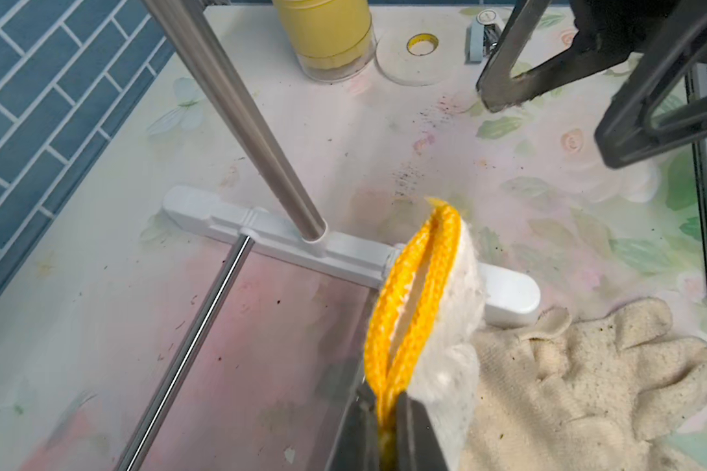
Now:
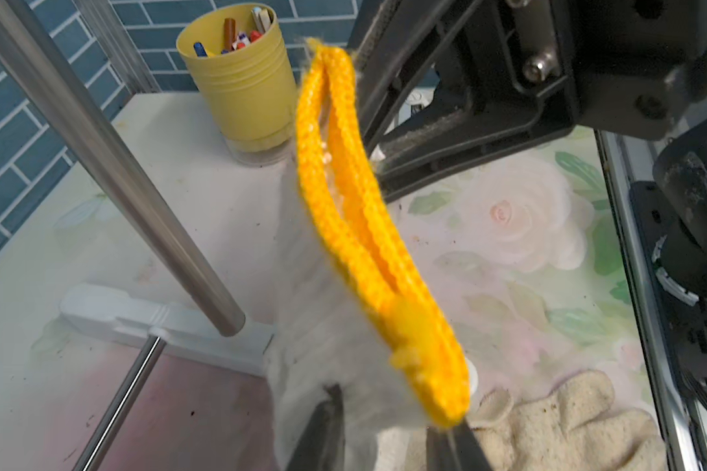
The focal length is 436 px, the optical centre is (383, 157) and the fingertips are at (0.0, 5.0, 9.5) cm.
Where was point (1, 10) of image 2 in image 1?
out of view
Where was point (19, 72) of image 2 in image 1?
[149, 1]
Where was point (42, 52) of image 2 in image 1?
out of view
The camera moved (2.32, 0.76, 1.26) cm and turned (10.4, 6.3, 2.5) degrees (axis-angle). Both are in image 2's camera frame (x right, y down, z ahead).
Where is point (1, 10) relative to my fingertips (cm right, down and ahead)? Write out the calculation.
Match in image 1: out of view, so can't triangulate
Estimated depth ≈ 17.3 cm
Right of the camera ≈ -15.1 cm
Down from the camera ≈ -5.5 cm
From the fingertips = (right, down, depth) − fingertips = (-15.1, -5.5, 17.3) − (0.0, 5.0, 9.5) = (-15.1, -10.5, 7.8) cm
Between the fingers? no
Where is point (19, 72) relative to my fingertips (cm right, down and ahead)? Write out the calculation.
Match in image 1: (149, 1)
Lens distortion: small
Without the rotation = (149, 1) rotated by (-10.4, -6.3, -2.5) degrees = (91, 90)
Disparity in x = 91 − 19 = 72 px
Pixels from centre = 91 − 383 = -292 px
Depth = (focal length × move right − pixels from centre × move ahead) ÷ disparity = (436 × 2.32 − (-292) × 1.26) ÷ 72 = (1011.52 − (-367.92)) ÷ 72 = 1379.44 ÷ 72 = 19.2 cm
Right of the camera = (x − centre x) × depth ÷ focal length = (19 − 383) × 19.2 ÷ 436 = -16.0 cm
Down from the camera = (y − centre y) × depth ÷ focal length = (72 − 157) × 19.2 ÷ 436 = -3.7 cm
From the fingertips = (right, down, depth) − fingertips = (-16.0, -3.7, 19.2) − (0.0, 5.0, 9.5) = (-16.0, -8.7, 9.7) cm
Between the fingers? no
